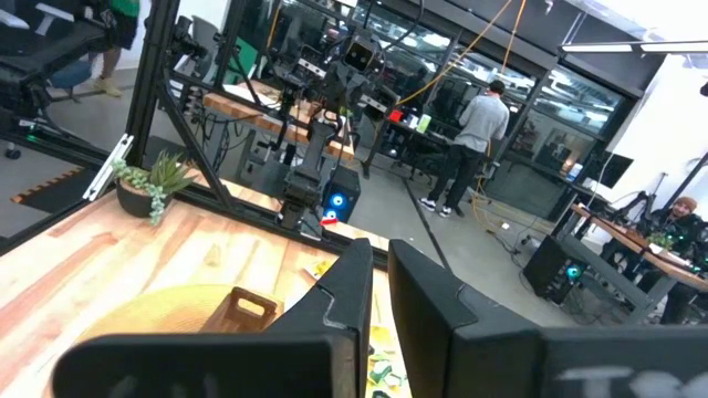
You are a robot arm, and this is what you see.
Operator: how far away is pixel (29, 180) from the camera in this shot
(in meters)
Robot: Maybe 0.647 m.
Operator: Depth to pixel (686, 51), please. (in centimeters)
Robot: Somewhere near 269.8 cm.
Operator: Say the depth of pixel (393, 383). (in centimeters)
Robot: It's about 55.4 cm away.
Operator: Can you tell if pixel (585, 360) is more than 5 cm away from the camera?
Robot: nope
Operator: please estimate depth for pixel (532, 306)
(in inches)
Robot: Pixel (532, 306) sits about 113.5 in away.
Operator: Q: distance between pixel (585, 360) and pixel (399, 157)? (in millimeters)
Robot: Somewhere around 4527 mm.
